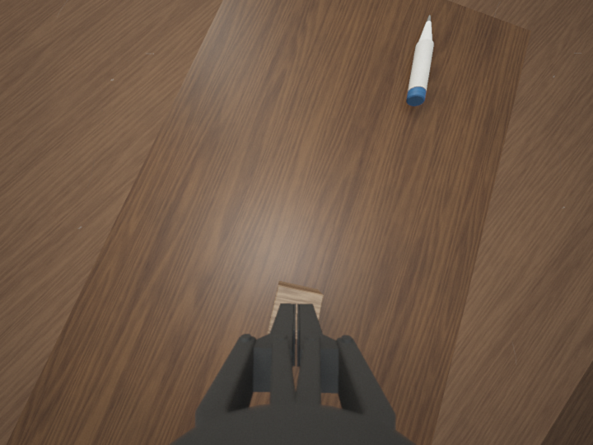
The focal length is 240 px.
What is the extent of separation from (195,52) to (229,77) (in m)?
0.045

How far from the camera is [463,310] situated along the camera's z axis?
0.742 ft

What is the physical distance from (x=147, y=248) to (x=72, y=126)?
0.460 feet

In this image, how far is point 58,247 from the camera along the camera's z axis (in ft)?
0.708

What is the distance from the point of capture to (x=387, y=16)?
0.877ft

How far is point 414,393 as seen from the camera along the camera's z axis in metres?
0.214

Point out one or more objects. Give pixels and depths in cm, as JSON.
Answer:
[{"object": "marker", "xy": [421, 67], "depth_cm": 24.1}]

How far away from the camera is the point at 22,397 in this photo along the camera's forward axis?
0.650ft

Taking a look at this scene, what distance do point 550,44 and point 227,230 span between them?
0.412m

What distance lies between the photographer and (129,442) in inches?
7.76

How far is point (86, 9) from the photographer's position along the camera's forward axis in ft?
0.820

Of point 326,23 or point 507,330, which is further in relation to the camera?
point 326,23

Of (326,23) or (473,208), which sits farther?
(326,23)

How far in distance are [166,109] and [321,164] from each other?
162 millimetres

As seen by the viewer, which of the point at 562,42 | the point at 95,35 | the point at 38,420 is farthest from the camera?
the point at 562,42

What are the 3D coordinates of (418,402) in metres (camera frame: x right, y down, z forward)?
(0.107, 0.158, 0.213)

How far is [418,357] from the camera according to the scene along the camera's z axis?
0.716 ft

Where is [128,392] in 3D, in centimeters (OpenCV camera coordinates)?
(-14.0, 14.2, 20.2)
